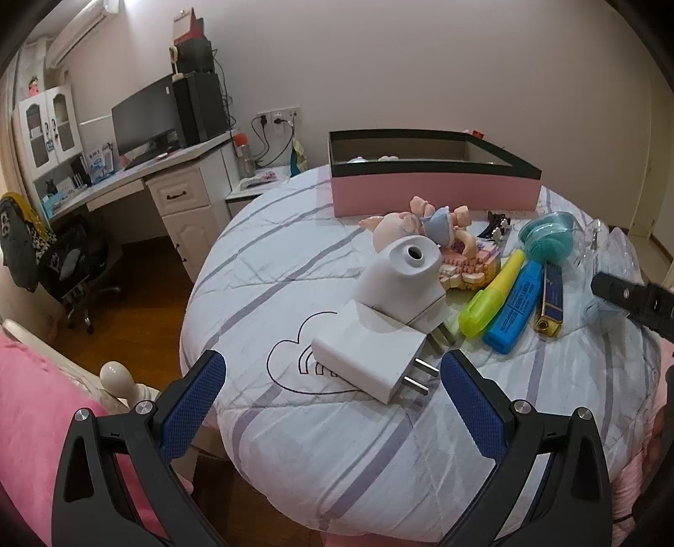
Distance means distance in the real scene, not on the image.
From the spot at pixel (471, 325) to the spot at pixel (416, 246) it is 56mm.
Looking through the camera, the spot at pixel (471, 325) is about 132mm away.
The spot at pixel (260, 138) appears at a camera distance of 1278mm.
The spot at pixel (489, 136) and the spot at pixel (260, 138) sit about 1372mm from each other.
